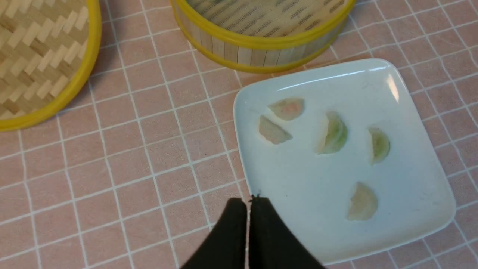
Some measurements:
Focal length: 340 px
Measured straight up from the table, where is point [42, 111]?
1.8 cm

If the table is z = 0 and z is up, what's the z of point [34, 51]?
2.0 cm

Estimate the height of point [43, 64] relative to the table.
1.9 cm

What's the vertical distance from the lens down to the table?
41.1 cm

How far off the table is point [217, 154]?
0.0 cm

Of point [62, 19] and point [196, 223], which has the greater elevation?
Point [62, 19]

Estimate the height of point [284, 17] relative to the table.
2.6 cm

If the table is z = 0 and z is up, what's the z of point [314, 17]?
2.7 cm

